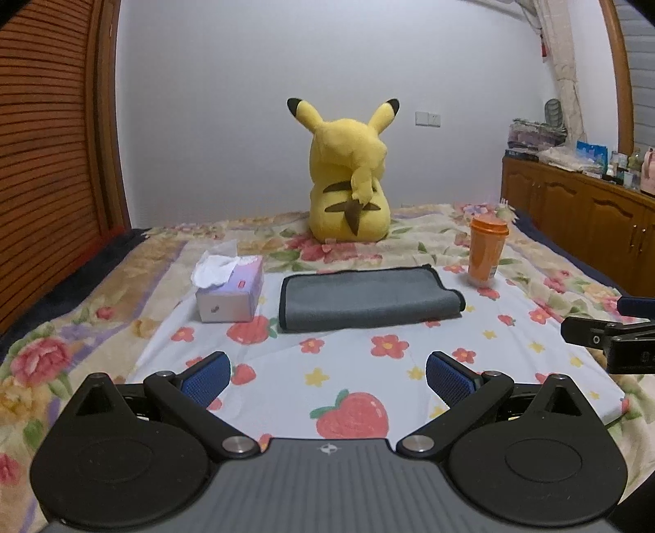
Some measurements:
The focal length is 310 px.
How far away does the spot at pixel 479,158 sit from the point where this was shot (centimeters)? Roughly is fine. I'd estimate 176 cm.
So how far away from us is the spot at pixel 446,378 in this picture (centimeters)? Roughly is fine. About 12 cm from the camera.
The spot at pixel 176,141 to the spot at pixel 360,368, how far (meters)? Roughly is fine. Looks like 1.80 m.
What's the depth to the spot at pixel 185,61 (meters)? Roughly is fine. Roughly 1.30 m from the viewpoint.
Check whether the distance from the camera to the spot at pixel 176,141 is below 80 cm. no
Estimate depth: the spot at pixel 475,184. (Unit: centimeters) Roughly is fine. Roughly 184 cm from the viewpoint.
